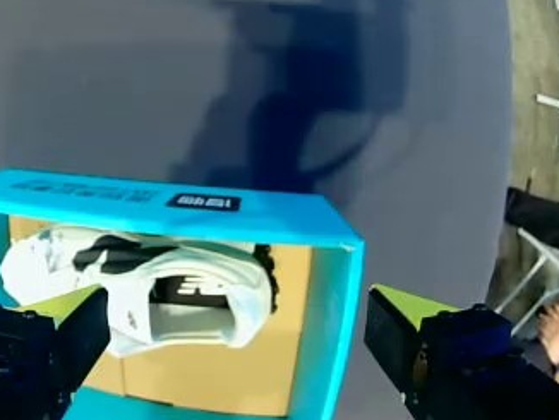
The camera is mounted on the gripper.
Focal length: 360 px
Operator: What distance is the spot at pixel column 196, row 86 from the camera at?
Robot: 33.3 centimeters
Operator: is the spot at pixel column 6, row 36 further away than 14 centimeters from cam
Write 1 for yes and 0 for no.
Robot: 1
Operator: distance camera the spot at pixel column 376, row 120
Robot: 35.2 centimeters
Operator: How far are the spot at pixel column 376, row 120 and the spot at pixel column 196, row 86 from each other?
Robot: 18.4 centimeters
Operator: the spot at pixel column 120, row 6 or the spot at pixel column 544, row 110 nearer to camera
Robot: The spot at pixel column 120, row 6
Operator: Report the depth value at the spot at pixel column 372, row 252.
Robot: 38.4 centimeters
